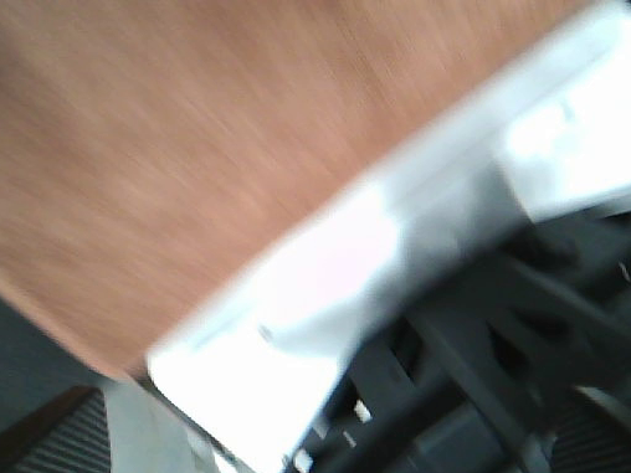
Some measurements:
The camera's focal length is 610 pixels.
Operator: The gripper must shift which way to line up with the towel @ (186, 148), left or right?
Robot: left
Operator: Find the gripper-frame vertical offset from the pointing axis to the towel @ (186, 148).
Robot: 4 cm up
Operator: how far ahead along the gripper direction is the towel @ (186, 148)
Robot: 9 cm
